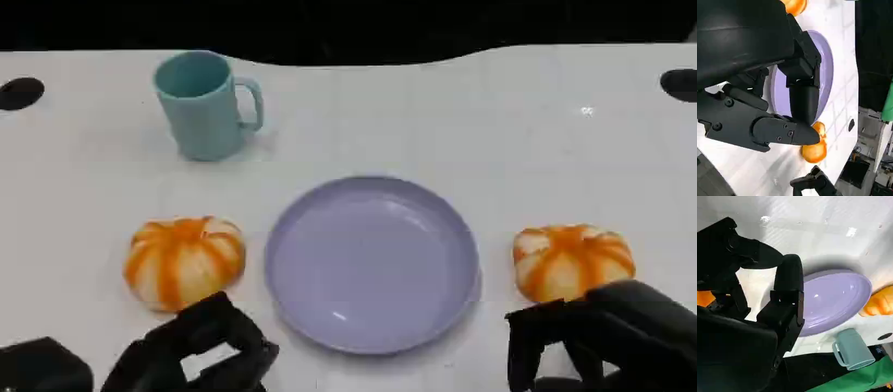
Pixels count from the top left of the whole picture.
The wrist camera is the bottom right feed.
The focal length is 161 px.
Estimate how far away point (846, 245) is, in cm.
21.7
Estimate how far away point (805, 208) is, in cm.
16.6
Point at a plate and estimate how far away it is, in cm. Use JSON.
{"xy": [834, 300], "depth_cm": 31.0}
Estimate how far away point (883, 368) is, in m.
0.947
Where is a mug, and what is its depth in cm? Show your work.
Location: (852, 349)
Edges: (839, 332), (861, 367)
Apparent span = √((861 − 839)² + (367 − 332)²) = 41 px
True span ≈ 10.8 cm
Distance from the camera = focal length × true span ÷ apparent span = 161 × 10.8 ÷ 41 = 42.4 cm
